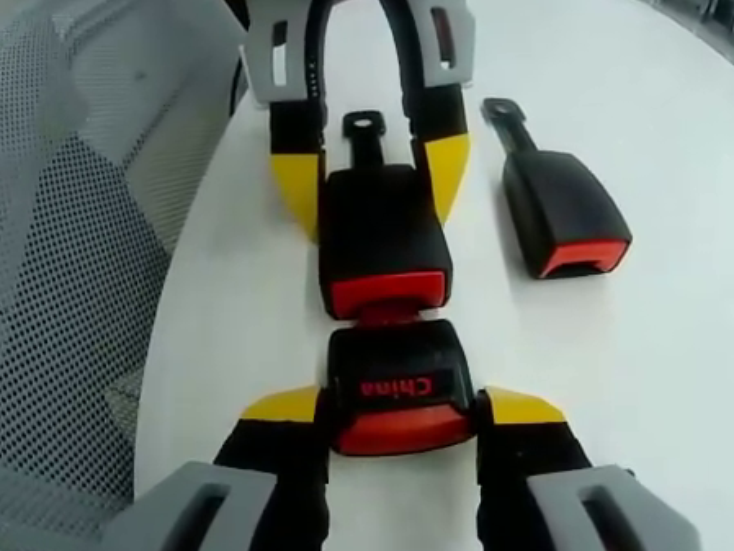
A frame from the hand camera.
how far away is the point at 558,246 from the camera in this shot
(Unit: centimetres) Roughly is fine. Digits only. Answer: 13
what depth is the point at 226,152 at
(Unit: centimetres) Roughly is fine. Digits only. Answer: 22
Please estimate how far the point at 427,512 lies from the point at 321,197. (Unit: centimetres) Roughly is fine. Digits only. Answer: 14
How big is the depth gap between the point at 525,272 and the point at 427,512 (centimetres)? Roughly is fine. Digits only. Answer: 5
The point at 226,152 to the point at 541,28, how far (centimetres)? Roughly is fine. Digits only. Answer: 40
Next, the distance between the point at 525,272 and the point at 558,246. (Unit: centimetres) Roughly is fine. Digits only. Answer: 3
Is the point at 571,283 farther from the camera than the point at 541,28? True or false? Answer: False
